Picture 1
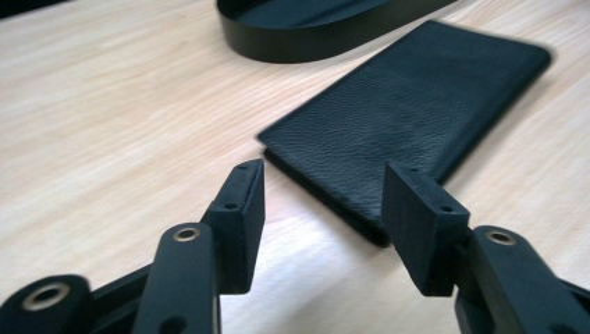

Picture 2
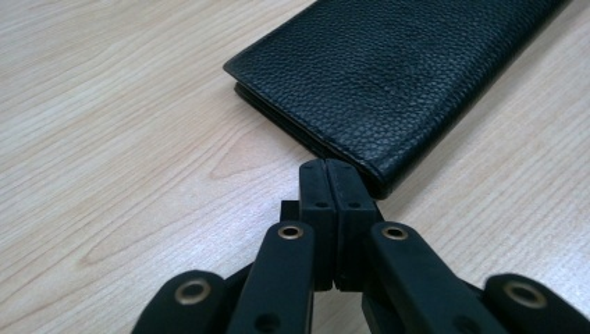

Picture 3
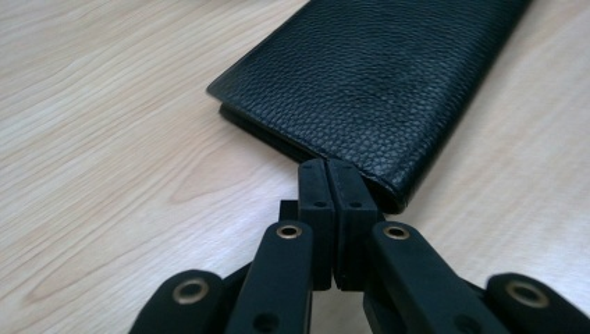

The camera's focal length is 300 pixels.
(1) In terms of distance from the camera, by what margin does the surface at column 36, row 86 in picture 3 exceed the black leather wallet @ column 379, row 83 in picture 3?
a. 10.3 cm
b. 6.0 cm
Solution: b
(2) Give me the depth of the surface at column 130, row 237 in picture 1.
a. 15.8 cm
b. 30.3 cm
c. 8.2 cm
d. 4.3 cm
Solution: a
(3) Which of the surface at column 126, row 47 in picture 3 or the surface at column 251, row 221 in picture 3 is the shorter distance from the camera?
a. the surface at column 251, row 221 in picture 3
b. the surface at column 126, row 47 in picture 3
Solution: a
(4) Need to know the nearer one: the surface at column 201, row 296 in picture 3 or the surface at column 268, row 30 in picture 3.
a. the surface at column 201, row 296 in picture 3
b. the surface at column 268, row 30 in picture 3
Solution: a
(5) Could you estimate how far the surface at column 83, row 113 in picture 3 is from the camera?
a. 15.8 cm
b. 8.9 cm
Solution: a
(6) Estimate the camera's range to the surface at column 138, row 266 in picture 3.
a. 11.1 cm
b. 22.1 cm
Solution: a
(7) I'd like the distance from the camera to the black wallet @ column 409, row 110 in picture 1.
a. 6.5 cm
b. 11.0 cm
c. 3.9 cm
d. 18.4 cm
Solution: d
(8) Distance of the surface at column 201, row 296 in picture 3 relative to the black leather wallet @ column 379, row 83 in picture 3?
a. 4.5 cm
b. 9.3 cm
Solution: b
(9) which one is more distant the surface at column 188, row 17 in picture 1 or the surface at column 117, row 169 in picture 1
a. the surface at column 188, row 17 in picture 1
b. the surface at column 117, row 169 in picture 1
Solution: a
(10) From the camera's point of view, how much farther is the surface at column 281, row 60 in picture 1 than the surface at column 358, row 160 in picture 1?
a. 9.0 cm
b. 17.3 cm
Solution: a
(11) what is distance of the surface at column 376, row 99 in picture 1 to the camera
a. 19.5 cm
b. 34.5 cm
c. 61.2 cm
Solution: a
